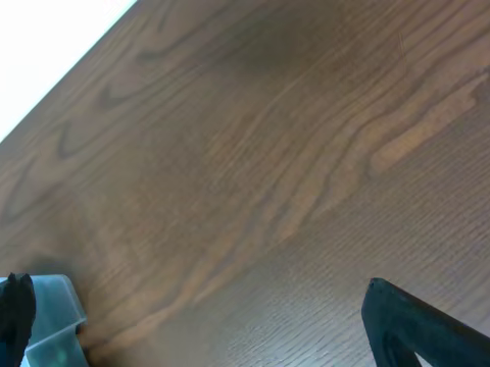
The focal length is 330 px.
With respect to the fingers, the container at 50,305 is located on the left.
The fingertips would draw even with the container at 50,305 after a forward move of 8.0 inches.
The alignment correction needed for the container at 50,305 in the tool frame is 6.6 inches to the left and 8.1 inches down.
